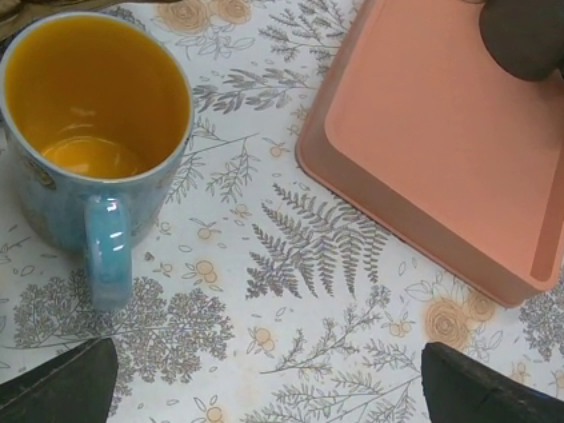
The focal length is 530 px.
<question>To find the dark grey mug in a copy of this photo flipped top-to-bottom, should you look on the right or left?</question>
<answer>right</answer>
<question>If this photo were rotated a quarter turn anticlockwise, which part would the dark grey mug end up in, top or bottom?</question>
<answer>top</answer>
